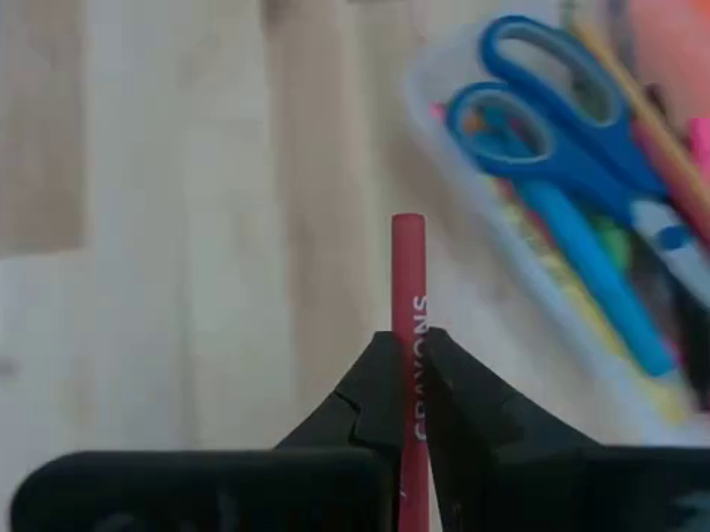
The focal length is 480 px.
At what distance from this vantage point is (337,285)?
0.214 metres

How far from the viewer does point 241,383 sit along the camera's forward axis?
204mm

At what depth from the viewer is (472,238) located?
22.2cm

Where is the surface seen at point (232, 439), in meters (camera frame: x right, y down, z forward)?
(-0.051, 0.072, 0.199)

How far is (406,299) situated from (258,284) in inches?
4.79

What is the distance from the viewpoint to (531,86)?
0.658 feet

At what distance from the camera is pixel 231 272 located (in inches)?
8.43

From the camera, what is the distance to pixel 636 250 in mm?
202

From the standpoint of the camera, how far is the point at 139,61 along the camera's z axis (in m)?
0.236

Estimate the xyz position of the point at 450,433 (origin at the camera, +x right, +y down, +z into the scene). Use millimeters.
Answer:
(14, 25, 71)

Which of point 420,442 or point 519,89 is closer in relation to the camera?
point 420,442

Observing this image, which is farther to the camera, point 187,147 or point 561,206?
point 187,147

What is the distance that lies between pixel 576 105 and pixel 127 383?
22.3 cm

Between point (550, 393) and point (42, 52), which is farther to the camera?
point (42, 52)

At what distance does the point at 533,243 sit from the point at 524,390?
0.065 metres

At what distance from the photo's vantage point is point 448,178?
22.8 centimetres

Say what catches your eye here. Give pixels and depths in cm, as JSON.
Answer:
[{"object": "red crayon", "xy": [410, 288], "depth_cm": 10.5}]

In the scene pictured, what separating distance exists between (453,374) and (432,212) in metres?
0.150
